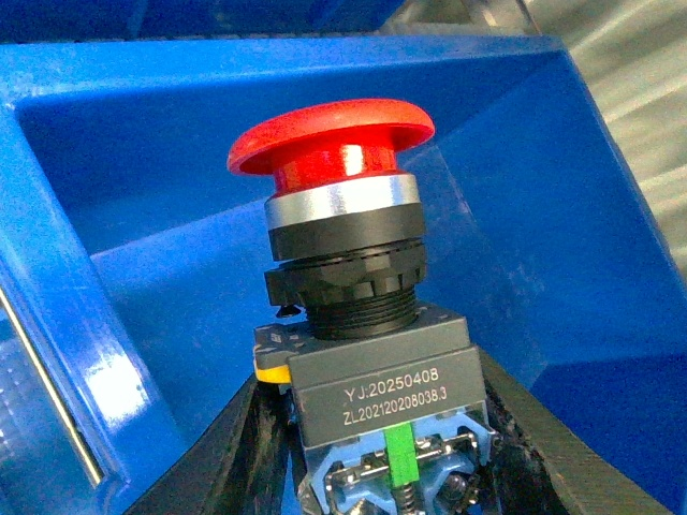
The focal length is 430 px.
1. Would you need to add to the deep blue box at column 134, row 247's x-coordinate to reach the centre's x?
yes
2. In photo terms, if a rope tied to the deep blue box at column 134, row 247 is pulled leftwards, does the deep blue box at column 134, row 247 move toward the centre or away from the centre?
away from the centre
